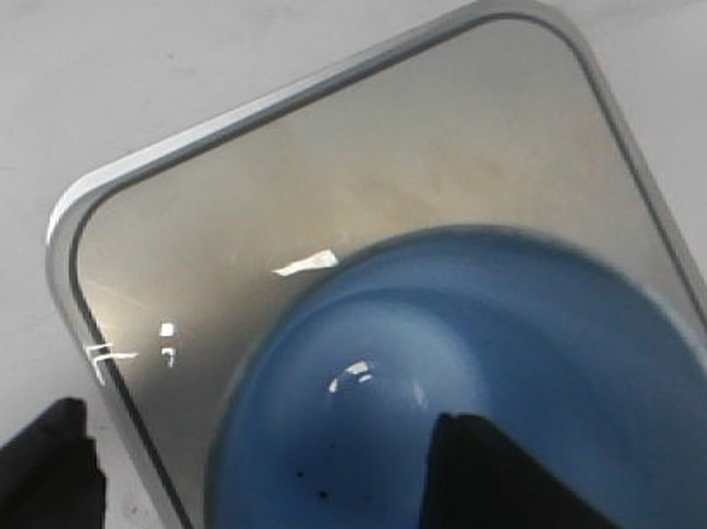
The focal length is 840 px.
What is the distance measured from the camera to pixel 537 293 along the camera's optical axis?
14.8 cm

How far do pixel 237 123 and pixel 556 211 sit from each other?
0.08 meters

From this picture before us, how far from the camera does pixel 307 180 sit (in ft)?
0.65

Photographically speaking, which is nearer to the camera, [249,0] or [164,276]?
[164,276]

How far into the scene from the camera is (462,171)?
20.5 cm

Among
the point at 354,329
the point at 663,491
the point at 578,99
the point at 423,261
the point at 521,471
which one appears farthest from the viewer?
the point at 578,99

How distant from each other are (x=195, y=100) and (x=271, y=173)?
1.99 inches

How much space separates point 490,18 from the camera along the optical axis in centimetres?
20.9

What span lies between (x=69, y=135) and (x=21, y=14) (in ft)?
0.12

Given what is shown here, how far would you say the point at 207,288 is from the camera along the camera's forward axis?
0.19m

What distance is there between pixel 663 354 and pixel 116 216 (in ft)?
0.39

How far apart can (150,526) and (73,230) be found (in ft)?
0.29

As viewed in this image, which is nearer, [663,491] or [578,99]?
[663,491]

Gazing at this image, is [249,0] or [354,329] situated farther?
[249,0]

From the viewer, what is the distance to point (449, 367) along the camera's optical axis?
0.18m

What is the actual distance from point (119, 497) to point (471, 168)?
127mm

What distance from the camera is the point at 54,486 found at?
0.328 feet

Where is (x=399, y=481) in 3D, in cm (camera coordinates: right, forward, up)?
(1.0, 18.8, -4.8)

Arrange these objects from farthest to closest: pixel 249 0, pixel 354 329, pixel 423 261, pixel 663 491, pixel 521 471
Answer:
pixel 249 0 → pixel 354 329 → pixel 423 261 → pixel 663 491 → pixel 521 471

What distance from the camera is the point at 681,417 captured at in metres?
0.13

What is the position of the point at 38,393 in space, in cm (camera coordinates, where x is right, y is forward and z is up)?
(-8.5, 22.4, -3.5)

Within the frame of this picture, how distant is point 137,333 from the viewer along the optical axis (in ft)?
0.63

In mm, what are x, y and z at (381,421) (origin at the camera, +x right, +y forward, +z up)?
(6, 189, -35)
